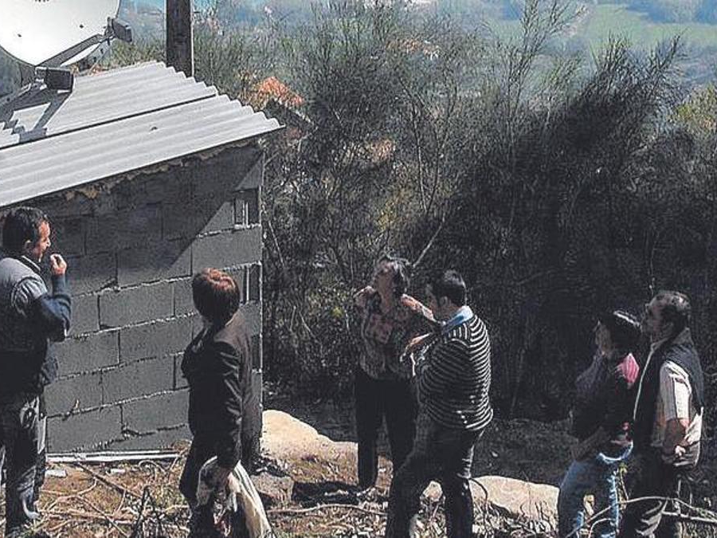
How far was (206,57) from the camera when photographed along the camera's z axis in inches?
590

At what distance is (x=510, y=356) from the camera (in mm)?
12676

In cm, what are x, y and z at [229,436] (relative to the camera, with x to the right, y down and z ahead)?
(-54, 70, 435)

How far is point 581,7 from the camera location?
44.6ft

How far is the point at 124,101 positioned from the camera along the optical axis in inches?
305

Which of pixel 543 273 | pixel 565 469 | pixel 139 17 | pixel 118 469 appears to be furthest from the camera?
pixel 139 17

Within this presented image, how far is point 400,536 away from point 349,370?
6820 millimetres

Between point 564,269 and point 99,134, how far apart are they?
6.78 meters

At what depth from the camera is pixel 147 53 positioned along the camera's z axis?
16145mm

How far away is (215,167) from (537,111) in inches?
254

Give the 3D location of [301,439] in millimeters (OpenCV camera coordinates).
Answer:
(-463, 1384, 8420)

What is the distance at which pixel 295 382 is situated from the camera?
12.2 m

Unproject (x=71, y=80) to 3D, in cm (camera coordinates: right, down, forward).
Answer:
(-215, -141, 773)

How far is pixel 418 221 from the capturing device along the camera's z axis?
499 inches

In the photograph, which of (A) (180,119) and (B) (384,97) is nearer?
(A) (180,119)

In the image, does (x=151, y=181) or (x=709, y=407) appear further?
(x=709, y=407)

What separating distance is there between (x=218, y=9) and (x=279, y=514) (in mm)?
11652

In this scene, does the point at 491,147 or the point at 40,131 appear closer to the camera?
the point at 40,131

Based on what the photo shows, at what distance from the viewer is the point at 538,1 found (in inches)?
506

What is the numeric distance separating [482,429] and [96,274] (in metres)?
2.91

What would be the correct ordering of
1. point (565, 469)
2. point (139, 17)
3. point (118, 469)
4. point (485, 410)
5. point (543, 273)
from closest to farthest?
point (485, 410) < point (118, 469) < point (565, 469) < point (543, 273) < point (139, 17)

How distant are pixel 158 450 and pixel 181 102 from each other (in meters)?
2.56

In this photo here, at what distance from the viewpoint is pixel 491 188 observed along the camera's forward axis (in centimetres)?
1250
